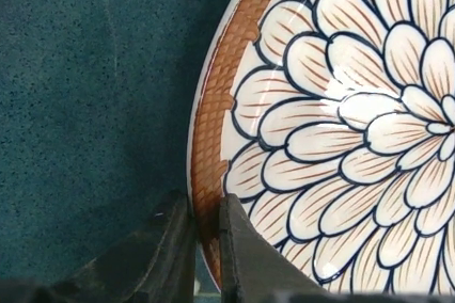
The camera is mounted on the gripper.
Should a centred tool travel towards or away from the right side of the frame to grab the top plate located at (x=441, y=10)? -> towards
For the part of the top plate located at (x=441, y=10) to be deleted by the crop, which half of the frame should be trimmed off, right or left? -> right
